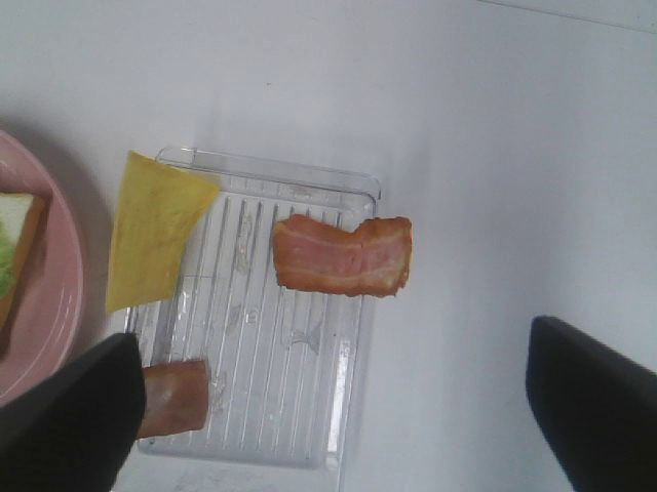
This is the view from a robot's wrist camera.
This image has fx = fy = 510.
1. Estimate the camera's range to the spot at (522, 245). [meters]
0.362 meters.
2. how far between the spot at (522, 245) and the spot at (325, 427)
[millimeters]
That's roughly 183 millimeters.
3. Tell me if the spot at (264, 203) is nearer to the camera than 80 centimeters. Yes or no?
Yes
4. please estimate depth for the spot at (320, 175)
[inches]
About 13.7 inches.
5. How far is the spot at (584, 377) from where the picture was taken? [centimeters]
9.7 centimeters.
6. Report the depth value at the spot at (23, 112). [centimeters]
The camera is 33.1 centimeters from the spot at (23, 112).
